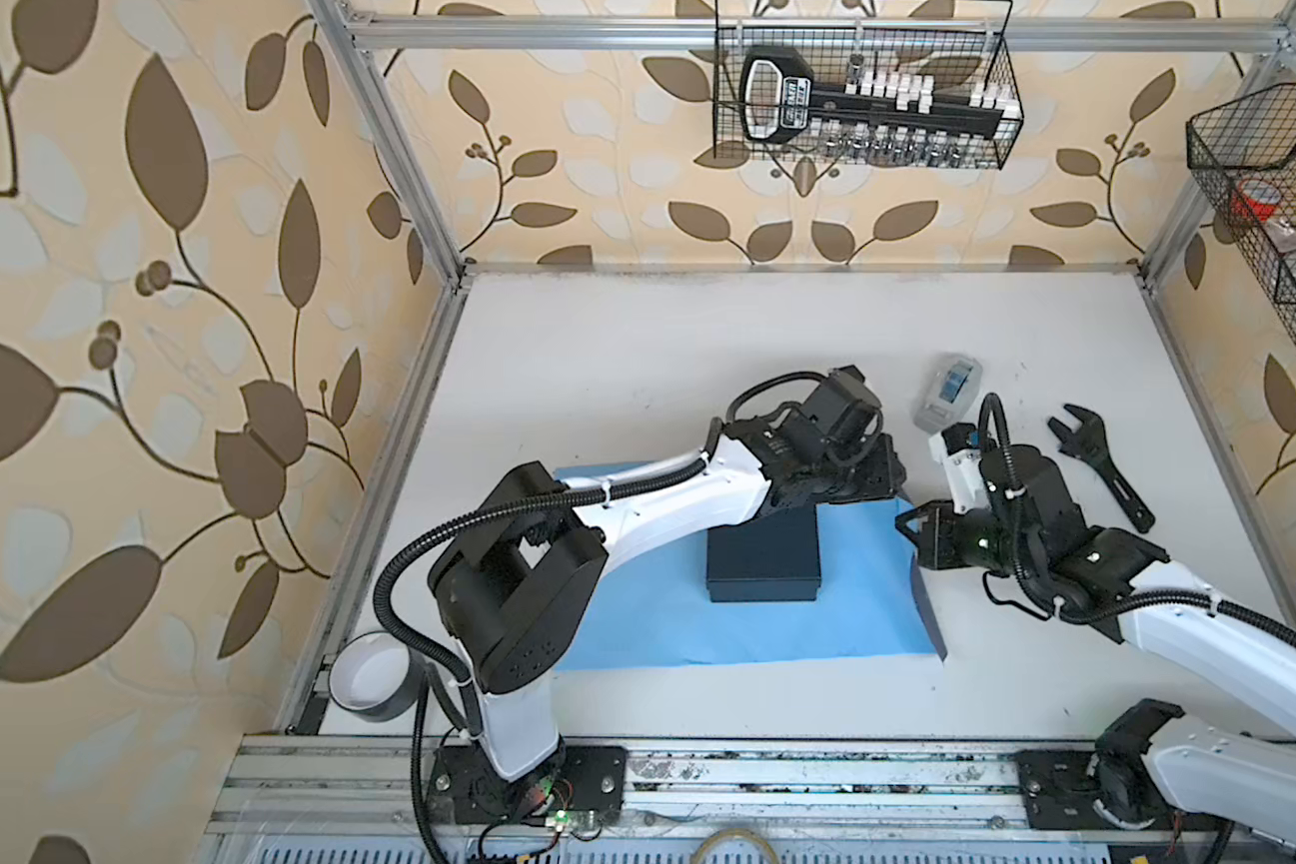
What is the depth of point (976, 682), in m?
0.873
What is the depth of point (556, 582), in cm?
45.7
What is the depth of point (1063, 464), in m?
0.998
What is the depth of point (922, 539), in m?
0.798
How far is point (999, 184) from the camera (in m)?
1.133
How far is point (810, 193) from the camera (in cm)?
115.0
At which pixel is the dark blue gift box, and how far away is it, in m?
(778, 559), 0.842 m
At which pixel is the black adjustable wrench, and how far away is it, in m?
(1088, 440), 1.004 m
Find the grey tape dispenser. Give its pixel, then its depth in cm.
(950, 382), 102.0 cm
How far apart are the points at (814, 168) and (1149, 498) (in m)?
0.650
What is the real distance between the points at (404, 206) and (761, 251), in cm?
56.3
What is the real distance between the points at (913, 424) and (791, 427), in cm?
40.4
